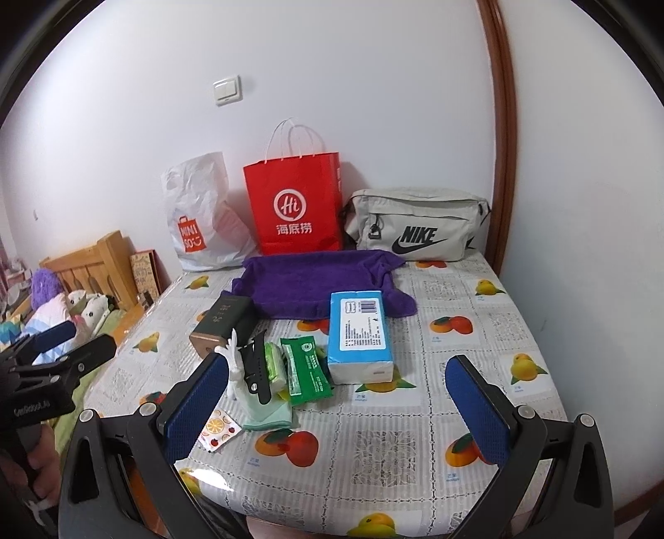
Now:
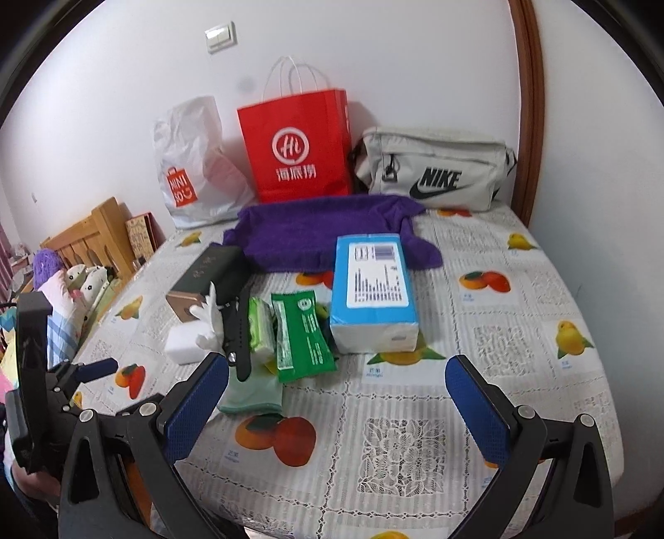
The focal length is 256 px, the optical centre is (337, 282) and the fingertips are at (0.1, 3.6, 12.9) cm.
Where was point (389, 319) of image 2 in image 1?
[371, 358]
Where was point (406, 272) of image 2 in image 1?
[385, 321]
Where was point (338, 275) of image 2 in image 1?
[332, 325]
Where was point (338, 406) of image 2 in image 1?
[334, 423]
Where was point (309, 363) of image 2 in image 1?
[312, 391]
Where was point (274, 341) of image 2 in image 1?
[286, 374]
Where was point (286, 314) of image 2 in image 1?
[293, 355]
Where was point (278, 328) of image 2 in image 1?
[288, 365]
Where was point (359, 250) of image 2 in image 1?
[348, 304]
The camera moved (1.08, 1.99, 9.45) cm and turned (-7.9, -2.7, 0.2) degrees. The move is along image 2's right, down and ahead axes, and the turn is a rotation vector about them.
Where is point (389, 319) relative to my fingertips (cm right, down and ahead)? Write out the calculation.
Match in image 1: (371, 358)
Lens distortion: small
With the camera's turn undone = (371, 358) rotated by (7.9, 2.7, -0.2) degrees = (382, 321)
Disparity in x = 382 - 389 = -7 px, too small to triangulate
Depth by eye ≈ 24.5 cm
Right of the camera = (x - centre x) * depth / focal length = (389 - 337) * 24.5 / 256 = 5.0 cm
Down from the camera = (y - centre y) * depth / focal length = (319 - 282) * 24.5 / 256 = 3.5 cm
Offset = (right, down, depth) - fingertips = (5.0, 3.5, 24.5) - (0.1, 3.6, 12.9) = (4.9, -0.1, 11.6) cm
Between the fingers? no
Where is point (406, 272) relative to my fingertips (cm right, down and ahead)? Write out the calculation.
Match in image 1: (385, 321)
Lens distortion: too large to triangulate
Depth by eye ≈ 29.3 cm
Right of the camera ≈ 8.1 cm
Down from the camera ≈ -1.2 cm
Offset = (right, down, depth) - fingertips = (8.1, -1.2, 29.3) - (0.1, 3.6, 12.9) = (8.0, -4.8, 16.4) cm
Between the fingers? no
